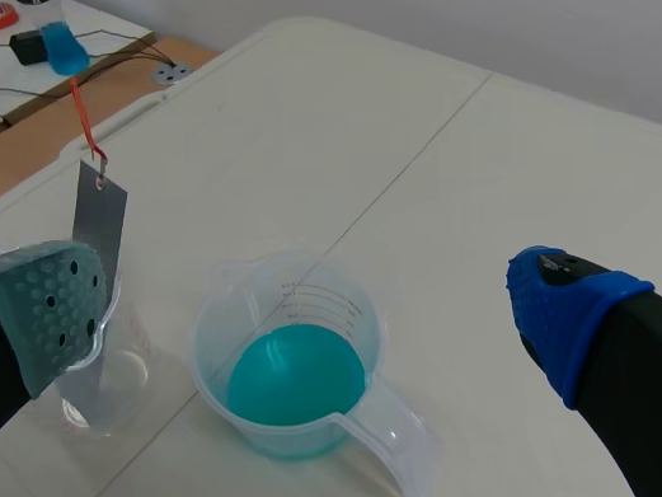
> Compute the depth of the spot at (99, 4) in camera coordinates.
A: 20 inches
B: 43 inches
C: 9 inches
B: 43 inches
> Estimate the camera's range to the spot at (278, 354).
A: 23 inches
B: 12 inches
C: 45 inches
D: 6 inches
B: 12 inches
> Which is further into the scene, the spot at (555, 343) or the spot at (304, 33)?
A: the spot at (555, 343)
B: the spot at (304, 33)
B: the spot at (304, 33)
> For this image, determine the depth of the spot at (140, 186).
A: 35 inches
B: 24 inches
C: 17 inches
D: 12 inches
C: 17 inches
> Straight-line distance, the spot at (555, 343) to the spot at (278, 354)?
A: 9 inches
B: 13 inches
A: 9 inches
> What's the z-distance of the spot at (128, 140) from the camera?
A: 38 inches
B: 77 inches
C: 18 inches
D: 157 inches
C: 18 inches
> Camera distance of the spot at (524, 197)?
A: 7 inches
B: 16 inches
B: 16 inches
